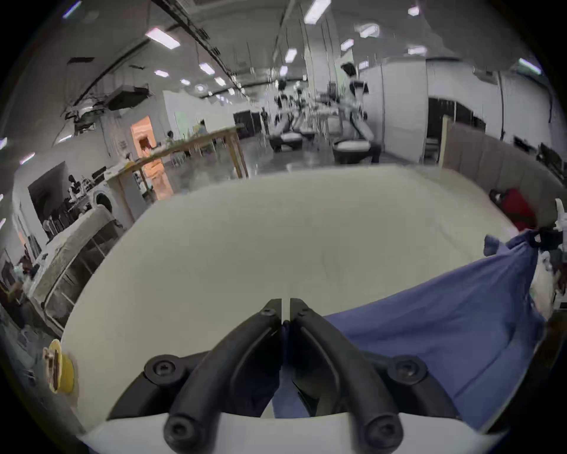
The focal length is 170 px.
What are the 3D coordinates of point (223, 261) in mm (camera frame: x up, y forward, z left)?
(-83, 394, 149)

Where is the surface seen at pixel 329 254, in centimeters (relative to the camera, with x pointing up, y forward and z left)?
(-6.2, 36.8, -10.4)

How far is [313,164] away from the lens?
8.105 feet

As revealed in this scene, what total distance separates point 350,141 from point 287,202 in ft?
6.97

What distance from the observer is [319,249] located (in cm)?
38.8

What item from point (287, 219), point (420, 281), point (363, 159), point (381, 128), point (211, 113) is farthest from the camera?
point (381, 128)

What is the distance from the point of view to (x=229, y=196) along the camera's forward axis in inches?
28.05

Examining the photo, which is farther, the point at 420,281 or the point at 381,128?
the point at 381,128

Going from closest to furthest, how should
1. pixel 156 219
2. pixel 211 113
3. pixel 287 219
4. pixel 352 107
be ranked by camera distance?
pixel 287 219
pixel 156 219
pixel 211 113
pixel 352 107

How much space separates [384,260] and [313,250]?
0.544 ft

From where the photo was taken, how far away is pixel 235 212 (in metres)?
0.58

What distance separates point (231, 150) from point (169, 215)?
103.5 centimetres

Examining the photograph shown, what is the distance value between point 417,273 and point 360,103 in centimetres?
229.9

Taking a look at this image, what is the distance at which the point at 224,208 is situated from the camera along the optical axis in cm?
62.3

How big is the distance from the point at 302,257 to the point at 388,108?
337.2 centimetres

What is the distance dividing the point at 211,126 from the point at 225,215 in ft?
4.50

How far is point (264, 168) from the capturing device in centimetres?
268.0

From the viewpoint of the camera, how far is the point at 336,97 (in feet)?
5.29

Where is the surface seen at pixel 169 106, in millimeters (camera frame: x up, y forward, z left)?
(4496, 4172, 4228)

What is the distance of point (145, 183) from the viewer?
1908mm

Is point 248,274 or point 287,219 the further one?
point 287,219

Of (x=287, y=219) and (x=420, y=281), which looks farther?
(x=287, y=219)

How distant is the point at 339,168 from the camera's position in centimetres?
85.2
